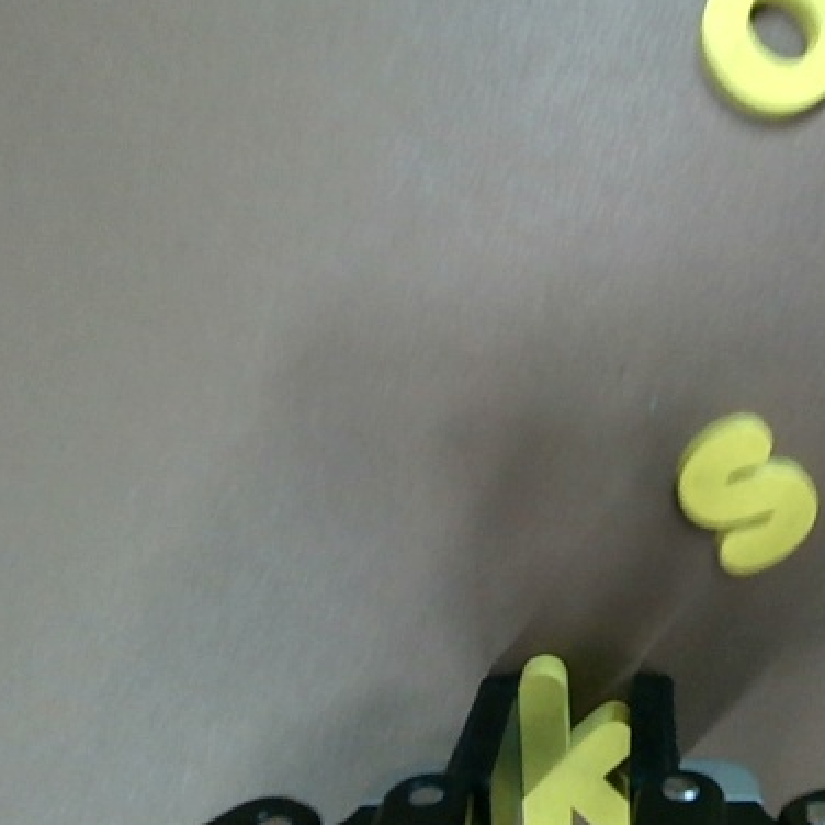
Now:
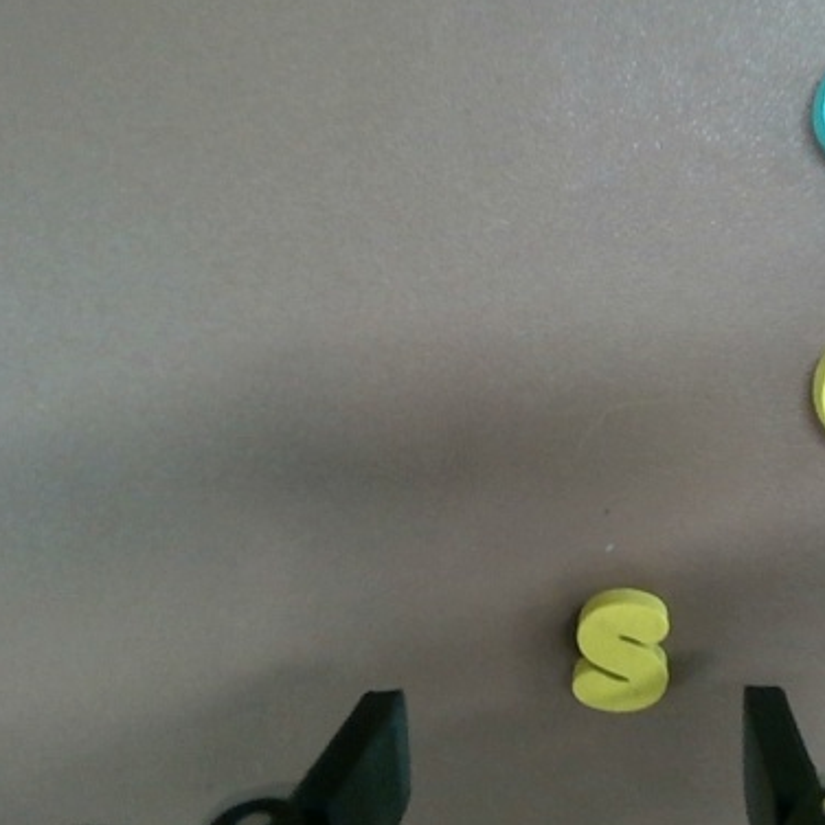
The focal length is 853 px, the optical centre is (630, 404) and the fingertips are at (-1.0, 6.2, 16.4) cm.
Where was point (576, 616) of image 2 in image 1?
[675, 491]
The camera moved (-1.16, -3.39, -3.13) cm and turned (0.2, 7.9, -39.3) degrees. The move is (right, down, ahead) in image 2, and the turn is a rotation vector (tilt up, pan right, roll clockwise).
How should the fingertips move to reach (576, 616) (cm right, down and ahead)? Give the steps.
Same point in image 1: (675, 491)
Lens distortion: small
Corrected for the turn = (675, 491) rotated by (-0.2, -7.9, 39.3) degrees = (499, 464)
Parallax in y = 464 − 616 = -152 px
Pixels from centre = 464 − 404 = 60 px
Depth = (focal length × move down − pixels from centre × move ahead) / parallax = (853 × (-3.39) − 60 × (-3.13)) / (-152) = (-2891.67 − (-187.8)) / (-152) = -2703.87 / (-152) = 17.8 cm
Right of the camera = (x − centre x) × depth / focal length = (576 − 630) × 17.8 / 853 = -1.1 cm
Down from the camera = (y − centre y) × depth / focal length = (616 − 404) × 17.8 / 853 = 4.4 cm
From the fingertips = (right, down, depth) − fingertips = (-1.1, 4.4, 17.8) − (-1.0, 6.2, 16.4) = (-0.1, -1.8, 1.4) cm
Would closing now pinch that exact spot? no
